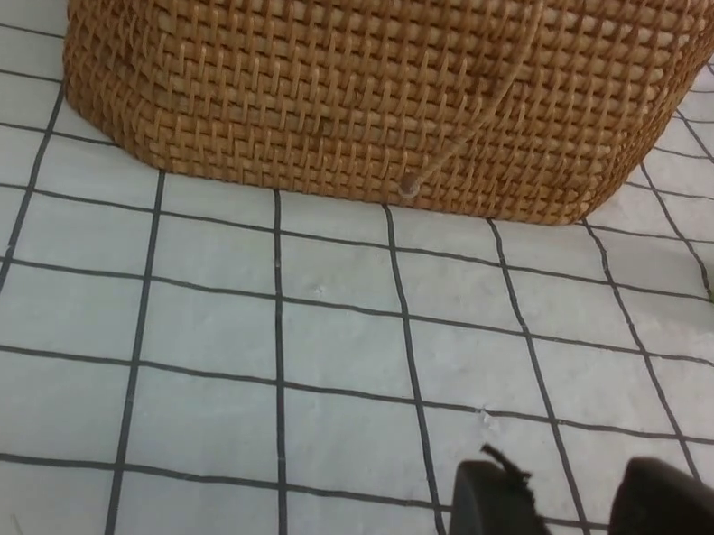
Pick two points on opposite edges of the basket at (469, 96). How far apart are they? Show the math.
True span ≈ 25.2 cm
Opposite edges: (68, 101), (679, 101)
Span in pixels = 679 - 68 = 611 px
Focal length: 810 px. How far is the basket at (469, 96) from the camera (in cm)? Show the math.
Distance = focal length · true span / span in pixels = 810 · 25.2 / 611 = 33.4 cm
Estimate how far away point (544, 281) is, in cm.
33.2
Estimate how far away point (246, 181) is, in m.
0.34
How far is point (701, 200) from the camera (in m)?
0.40
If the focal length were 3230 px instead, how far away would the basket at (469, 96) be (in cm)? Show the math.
Distance = focal length · true span / span in pixels = 3230 · 25.2 / 611 = 133.2 cm
